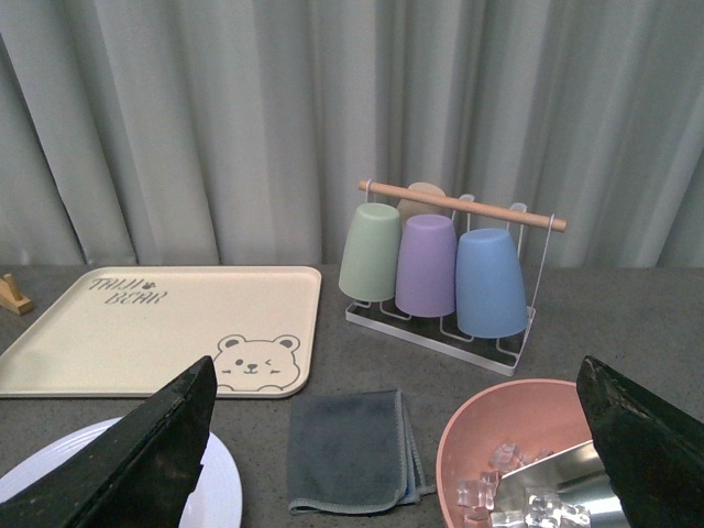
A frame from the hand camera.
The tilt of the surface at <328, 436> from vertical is 87 deg.
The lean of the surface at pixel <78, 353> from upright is 89 deg.
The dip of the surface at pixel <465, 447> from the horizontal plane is 75 deg.
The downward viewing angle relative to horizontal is 30 deg.
